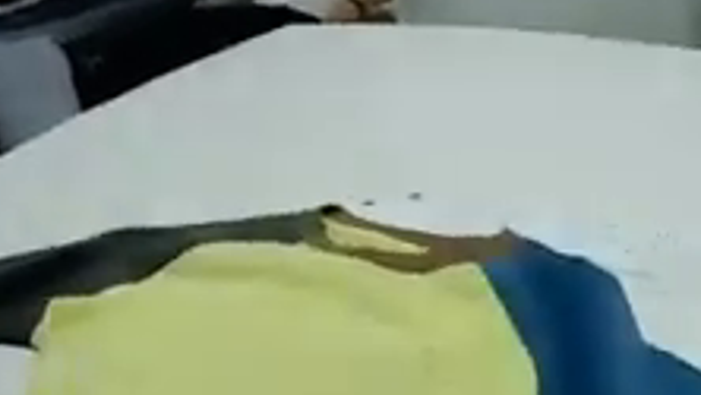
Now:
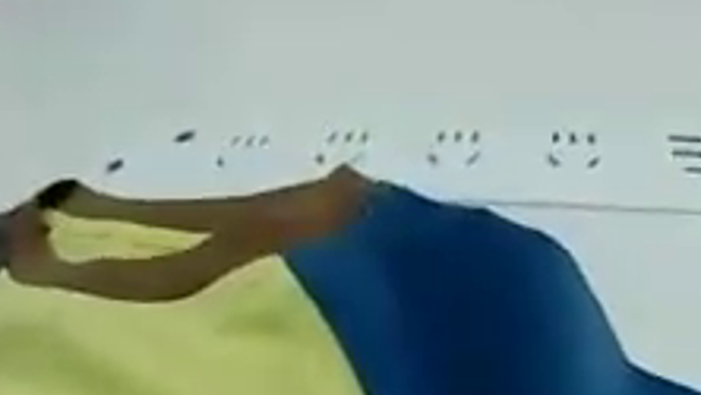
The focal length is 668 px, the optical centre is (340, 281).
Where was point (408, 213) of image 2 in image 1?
[543, 255]
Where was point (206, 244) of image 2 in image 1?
[428, 252]
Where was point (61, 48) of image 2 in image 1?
[303, 113]
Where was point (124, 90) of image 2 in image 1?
[365, 156]
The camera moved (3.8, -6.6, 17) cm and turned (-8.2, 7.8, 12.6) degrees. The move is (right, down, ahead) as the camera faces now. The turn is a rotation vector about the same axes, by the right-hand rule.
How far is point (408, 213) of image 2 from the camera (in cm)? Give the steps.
Match in image 1: (543, 255)
Lens distortion: too large to triangulate
Depth by eye ≈ 19.9 cm
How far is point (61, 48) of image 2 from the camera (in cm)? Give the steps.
Match in image 1: (303, 113)
Lens distortion: too large to triangulate
Depth by eye ≈ 44.8 cm
